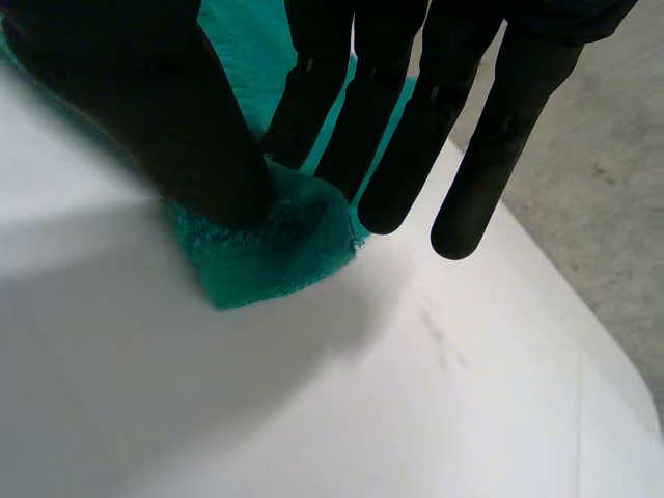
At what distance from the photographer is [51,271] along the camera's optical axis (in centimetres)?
10.4

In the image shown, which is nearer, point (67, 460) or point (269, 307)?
point (67, 460)

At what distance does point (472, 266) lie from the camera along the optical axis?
303mm

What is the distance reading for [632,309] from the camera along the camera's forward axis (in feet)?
1.650

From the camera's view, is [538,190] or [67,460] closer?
[67,460]

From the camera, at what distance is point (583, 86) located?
0.471 metres

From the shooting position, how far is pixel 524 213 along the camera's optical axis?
0.536 metres

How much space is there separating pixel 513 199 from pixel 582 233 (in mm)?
93

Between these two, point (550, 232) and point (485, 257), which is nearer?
point (485, 257)

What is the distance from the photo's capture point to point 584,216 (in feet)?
1.656

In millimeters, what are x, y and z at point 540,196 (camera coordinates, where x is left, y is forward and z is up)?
(-272, 522, 63)

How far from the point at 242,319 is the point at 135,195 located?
0.054 m

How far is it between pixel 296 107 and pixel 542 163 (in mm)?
476

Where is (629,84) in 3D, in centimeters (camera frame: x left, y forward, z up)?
(-33.4, 44.9, 17.9)

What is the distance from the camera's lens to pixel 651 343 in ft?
1.646

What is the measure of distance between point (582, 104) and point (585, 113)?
0.038 ft

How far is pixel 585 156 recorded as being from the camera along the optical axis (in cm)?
48.7

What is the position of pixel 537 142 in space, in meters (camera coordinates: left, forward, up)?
(-0.262, 0.509, 0.129)

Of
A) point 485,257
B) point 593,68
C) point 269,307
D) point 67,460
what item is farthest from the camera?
point 593,68

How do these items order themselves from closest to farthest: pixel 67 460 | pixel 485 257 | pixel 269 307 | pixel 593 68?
pixel 67 460 < pixel 269 307 < pixel 485 257 < pixel 593 68

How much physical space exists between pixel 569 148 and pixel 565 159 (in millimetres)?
13

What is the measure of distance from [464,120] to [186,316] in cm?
51.7

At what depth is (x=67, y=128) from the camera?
0.428 feet
